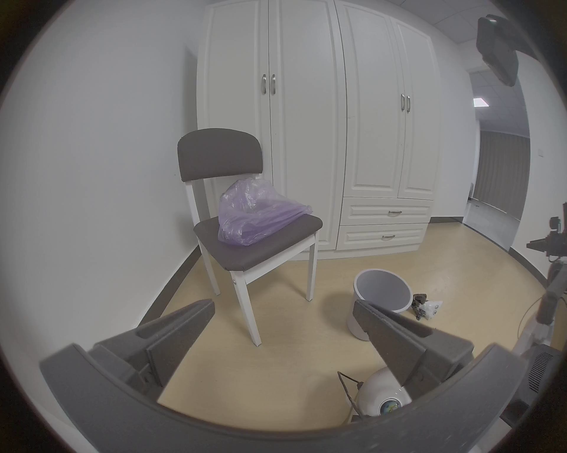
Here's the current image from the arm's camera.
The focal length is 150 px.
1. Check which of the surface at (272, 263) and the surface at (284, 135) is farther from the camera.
surface at (284, 135)
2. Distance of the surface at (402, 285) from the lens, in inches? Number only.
19.3
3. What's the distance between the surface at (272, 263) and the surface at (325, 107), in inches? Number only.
31.0
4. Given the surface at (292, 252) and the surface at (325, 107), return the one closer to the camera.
surface at (292, 252)
